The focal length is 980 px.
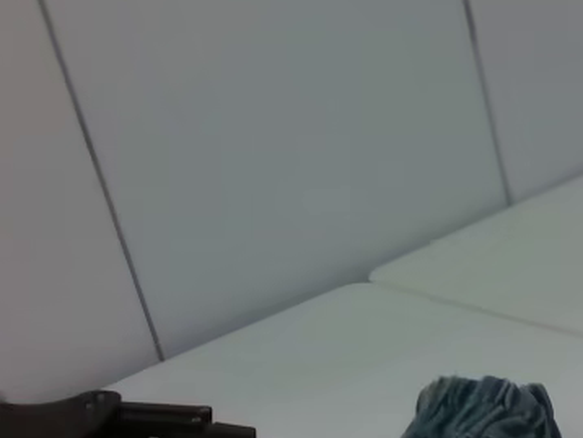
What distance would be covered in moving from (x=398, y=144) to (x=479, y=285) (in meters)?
0.18

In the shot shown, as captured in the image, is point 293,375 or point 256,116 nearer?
point 293,375

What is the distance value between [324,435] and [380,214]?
346 millimetres

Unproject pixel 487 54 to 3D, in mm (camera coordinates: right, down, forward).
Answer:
(192, -161, 960)

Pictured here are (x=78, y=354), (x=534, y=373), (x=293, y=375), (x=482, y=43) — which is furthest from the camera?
(x=482, y=43)

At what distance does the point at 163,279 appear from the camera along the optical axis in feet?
2.82

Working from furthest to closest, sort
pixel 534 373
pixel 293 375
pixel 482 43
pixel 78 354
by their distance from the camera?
pixel 482 43 > pixel 78 354 > pixel 293 375 > pixel 534 373

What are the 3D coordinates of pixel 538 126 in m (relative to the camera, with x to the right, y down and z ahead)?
(0.253, -0.095, 1.001)

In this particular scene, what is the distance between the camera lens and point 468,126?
0.96 metres

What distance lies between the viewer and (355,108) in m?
0.91

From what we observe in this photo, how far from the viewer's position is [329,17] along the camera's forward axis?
882 millimetres

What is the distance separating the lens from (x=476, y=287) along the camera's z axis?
808 millimetres

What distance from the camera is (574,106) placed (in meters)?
1.01

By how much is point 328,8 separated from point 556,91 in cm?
27.5

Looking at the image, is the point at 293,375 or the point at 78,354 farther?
the point at 78,354

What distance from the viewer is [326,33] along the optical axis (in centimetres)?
88.3

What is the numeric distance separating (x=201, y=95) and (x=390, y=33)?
0.19m

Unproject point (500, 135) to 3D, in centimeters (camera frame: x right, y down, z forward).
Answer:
(21.0, -8.4, 98.3)

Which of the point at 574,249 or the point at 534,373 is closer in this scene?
the point at 534,373

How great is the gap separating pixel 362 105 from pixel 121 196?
238 millimetres

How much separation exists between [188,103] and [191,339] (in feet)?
0.68

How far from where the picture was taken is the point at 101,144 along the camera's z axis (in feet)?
2.68

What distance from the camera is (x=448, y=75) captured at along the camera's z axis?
3.097 feet
